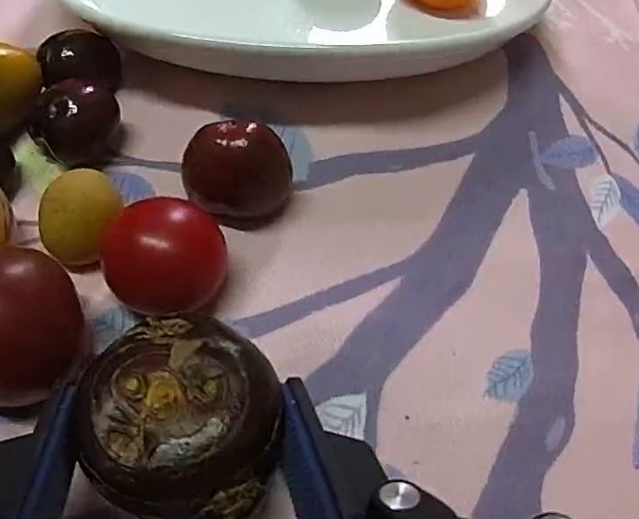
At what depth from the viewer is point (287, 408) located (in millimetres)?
110

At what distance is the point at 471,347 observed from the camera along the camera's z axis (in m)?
0.14

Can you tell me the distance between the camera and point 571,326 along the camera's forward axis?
148mm

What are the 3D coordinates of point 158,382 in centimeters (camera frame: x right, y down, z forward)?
(-3.1, 2.5, 10.3)

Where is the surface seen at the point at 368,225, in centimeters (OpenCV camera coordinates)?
(1.5, -1.0, 16.7)

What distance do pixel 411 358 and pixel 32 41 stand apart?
22.2cm

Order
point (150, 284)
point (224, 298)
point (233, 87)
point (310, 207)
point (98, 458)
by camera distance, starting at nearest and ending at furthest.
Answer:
1. point (98, 458)
2. point (150, 284)
3. point (224, 298)
4. point (310, 207)
5. point (233, 87)

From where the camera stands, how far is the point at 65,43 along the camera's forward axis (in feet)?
0.58

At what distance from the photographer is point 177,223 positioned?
0.426ft

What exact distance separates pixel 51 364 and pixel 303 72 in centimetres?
12.2

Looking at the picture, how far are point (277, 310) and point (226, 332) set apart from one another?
1.25 inches

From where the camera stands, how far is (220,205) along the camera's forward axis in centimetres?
15.3

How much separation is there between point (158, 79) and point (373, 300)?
12.3cm

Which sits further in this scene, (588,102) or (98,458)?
(588,102)

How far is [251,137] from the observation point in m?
0.15

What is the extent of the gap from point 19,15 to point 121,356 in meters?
0.23

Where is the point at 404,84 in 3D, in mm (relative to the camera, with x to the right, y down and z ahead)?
(36, -68, 206)

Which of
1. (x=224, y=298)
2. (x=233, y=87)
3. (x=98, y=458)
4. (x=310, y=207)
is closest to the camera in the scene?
(x=98, y=458)

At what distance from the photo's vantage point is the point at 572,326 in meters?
0.15

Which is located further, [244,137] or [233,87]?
[233,87]

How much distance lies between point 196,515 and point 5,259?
0.239ft

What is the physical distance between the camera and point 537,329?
147 millimetres

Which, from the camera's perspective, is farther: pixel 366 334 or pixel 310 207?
pixel 310 207
